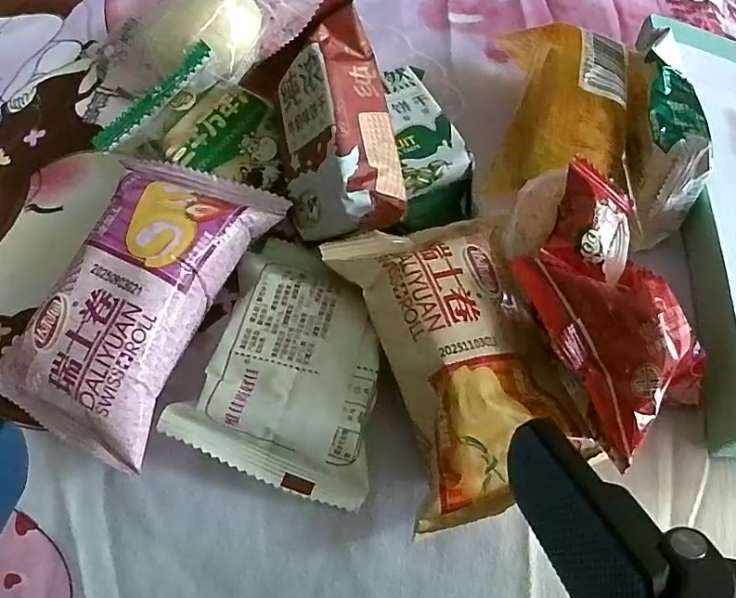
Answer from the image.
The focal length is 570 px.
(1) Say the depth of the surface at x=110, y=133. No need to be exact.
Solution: 196 millimeters
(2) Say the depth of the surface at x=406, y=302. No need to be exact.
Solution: 169 millimeters
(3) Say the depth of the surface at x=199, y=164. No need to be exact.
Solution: 197 millimeters
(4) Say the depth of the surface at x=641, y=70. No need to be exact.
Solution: 209 millimeters
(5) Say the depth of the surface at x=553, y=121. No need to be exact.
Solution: 204 millimeters
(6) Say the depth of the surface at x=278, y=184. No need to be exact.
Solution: 209 millimeters
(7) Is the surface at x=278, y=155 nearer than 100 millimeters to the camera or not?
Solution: no
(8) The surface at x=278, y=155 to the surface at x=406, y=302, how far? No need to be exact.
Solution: 83 millimeters
